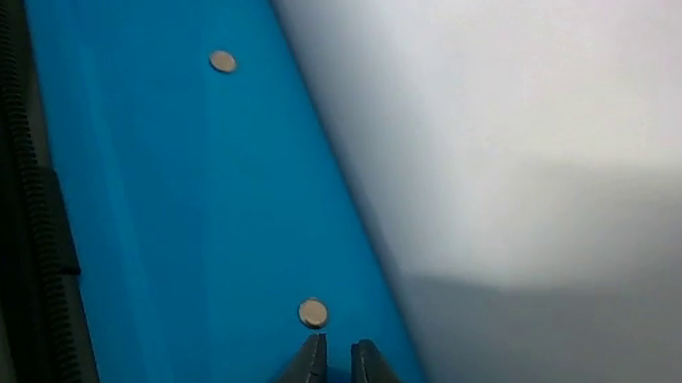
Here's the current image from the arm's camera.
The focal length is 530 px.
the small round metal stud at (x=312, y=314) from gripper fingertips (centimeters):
1.3
